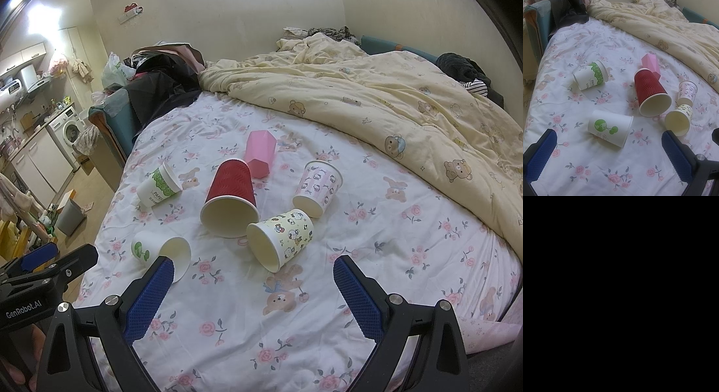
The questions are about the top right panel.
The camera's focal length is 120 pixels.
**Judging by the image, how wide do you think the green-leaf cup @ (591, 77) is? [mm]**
59

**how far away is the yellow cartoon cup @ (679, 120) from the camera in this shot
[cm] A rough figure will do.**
26

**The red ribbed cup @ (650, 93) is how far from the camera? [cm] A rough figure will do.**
28

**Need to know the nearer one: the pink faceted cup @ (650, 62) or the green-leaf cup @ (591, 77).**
green-leaf cup

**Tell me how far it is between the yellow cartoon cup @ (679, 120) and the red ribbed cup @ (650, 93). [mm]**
100

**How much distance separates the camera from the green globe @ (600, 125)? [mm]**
234

